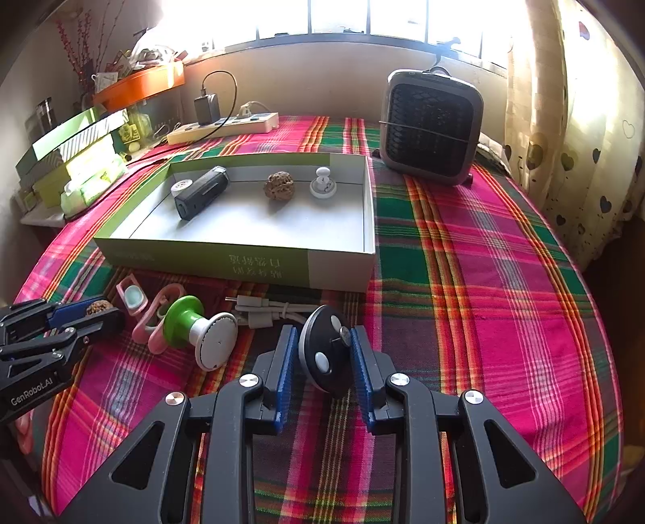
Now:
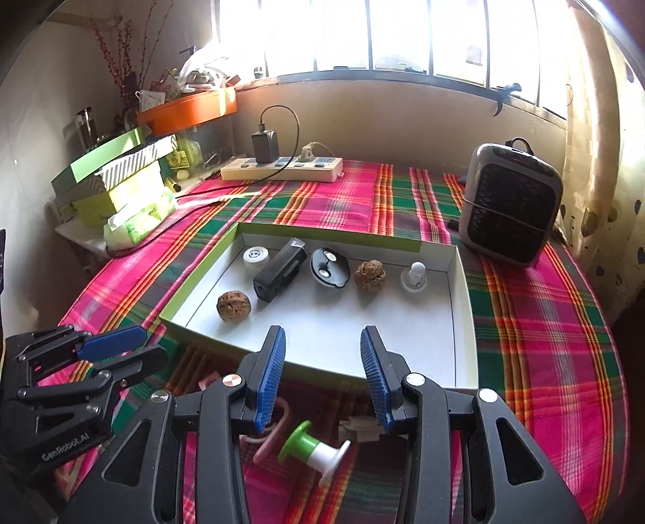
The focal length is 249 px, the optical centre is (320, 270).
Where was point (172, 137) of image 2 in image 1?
[124, 111]
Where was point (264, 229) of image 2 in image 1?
[191, 165]
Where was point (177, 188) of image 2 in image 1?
[129, 158]
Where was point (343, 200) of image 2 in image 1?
[272, 143]
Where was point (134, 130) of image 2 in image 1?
[89, 109]
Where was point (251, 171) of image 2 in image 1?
[193, 133]
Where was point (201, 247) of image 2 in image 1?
hidden
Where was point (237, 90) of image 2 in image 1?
[185, 64]
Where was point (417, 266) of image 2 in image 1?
[322, 169]
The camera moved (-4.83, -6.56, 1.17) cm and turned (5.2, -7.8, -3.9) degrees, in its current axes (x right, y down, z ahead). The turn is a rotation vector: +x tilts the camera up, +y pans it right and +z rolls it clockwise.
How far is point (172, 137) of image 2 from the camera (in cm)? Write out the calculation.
Same point in image 1: (124, 111)
Lens distortion: too large to triangulate
Depth by eye ≈ 42.7 cm
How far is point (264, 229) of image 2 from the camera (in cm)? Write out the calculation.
Same point in image 1: (191, 165)
Lens distortion: too large to triangulate
Depth by eye ≈ 26.7 cm
